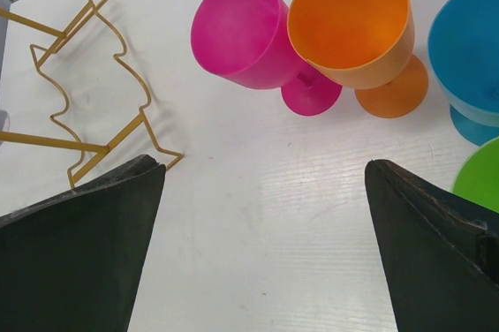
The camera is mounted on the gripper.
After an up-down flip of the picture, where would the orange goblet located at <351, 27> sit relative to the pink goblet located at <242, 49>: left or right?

Right.

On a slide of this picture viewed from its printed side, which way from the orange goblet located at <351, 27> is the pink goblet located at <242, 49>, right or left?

Left.

